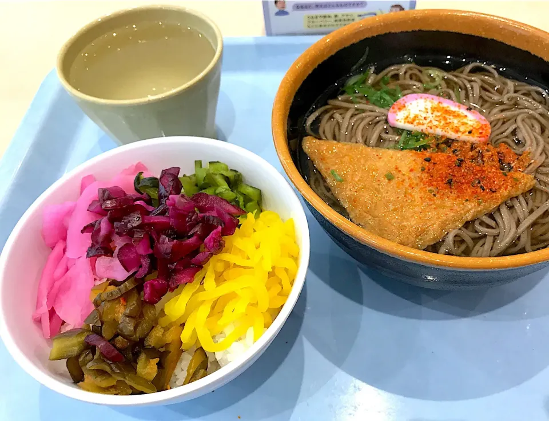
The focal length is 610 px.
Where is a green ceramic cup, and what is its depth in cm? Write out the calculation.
Location: (158, 107)
Opposite edges: (57, 59), (216, 99)
Size in the image = √((216 - 57)² + (99 - 59)²) = 164 px
Real size ≈ 8.6 cm
Distance from the camera = focal length · real size / size in the image = 610 · 8.6 / 164 = 32.0 cm
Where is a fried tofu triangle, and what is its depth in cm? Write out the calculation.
Location: (419, 186)
Opposite edges: (328, 184), (532, 186)
Size in the image = √((532 - 328)² + (186 - 184)²) = 204 px
Real size ≈ 9.7 cm
Distance from the camera = focal length · real size / size in the image = 610 · 9.7 / 204 = 29.0 cm
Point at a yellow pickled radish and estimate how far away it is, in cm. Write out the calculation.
Location: (238, 285)
Opposite edges: (183, 348), (293, 221)
Size in the image = √((293 - 183)² + (348 - 221)²) = 168 px
Real size ≈ 7.2 cm
Distance from the camera = focal length · real size / size in the image = 610 · 7.2 / 168 = 26.1 cm
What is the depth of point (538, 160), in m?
0.301
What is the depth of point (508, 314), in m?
0.292
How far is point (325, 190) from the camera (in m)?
0.302
